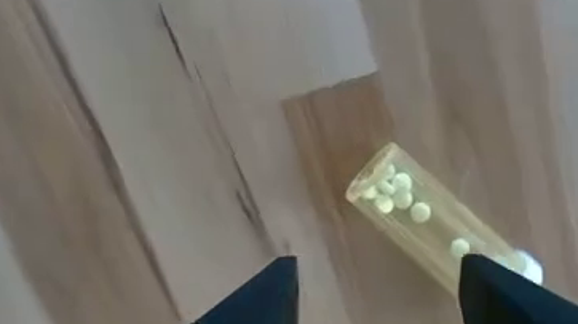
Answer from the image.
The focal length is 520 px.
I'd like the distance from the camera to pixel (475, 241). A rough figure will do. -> 17 cm
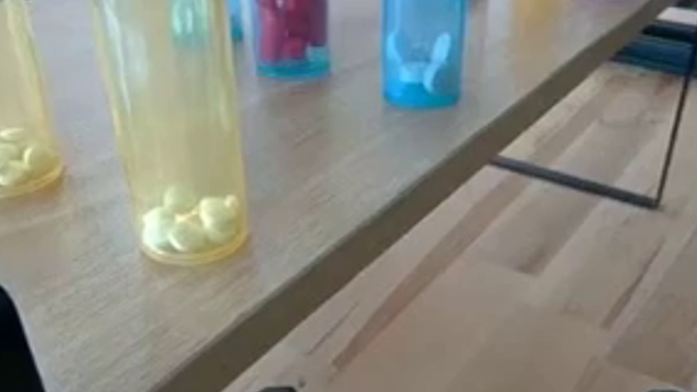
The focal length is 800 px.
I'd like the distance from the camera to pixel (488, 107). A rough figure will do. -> 23 cm
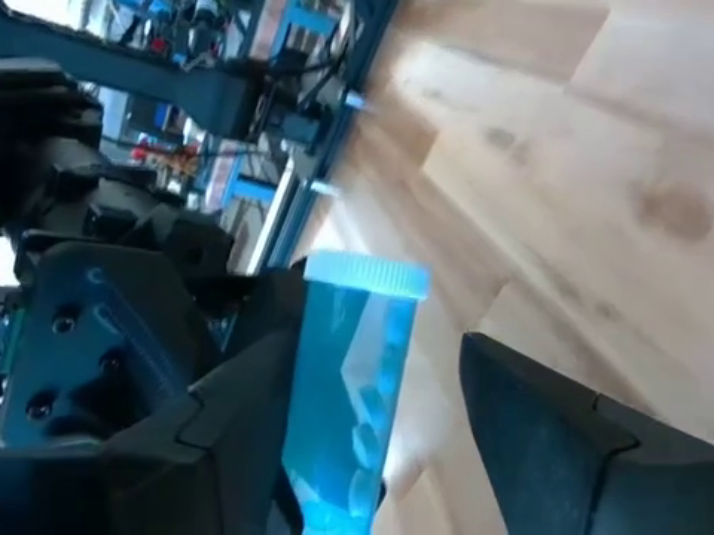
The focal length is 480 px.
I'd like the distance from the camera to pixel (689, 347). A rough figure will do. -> 18 cm
